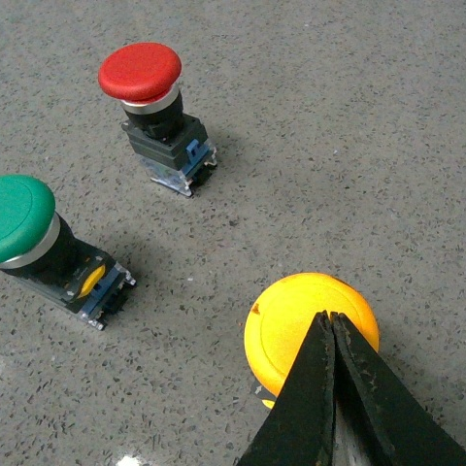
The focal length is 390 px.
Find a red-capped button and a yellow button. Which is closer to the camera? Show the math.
Red-capped button: pixel (141, 72), depth ≈ 17.4 cm
Yellow button: pixel (281, 316), depth ≈ 10.9 cm
Compare the depths: 10.9 < 17.4
Closer to the camera: yellow button
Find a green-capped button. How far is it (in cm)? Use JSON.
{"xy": [14, 204], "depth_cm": 14.4}
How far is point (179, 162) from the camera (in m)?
0.21
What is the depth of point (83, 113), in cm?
27.4
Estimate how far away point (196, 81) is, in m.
0.28
